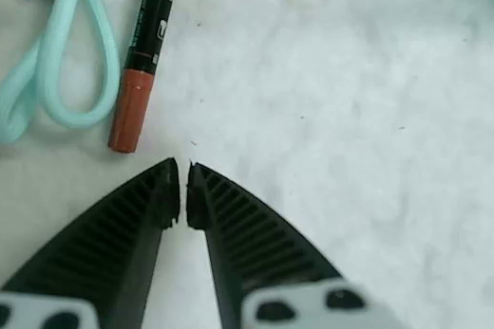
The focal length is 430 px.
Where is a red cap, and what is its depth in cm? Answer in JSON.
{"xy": [131, 111], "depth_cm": 15.0}
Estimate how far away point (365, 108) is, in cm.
17.4
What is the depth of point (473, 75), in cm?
18.2
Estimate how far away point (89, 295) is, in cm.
8.2
